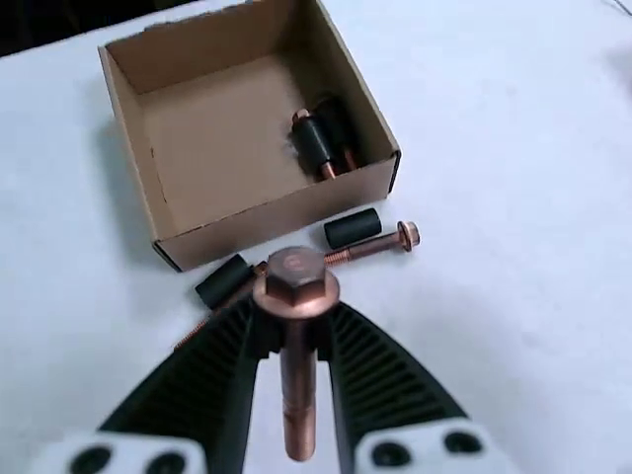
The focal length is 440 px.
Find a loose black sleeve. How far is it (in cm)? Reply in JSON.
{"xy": [353, 225], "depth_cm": 28.2}
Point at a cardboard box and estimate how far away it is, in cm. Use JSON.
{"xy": [159, 178], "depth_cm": 31.6}
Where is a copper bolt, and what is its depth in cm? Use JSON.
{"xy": [298, 396], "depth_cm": 13.7}
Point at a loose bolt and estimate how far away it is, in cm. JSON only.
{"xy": [380, 244], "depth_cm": 28.2}
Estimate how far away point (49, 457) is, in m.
0.072
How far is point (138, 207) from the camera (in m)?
0.310
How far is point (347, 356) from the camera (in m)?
0.102
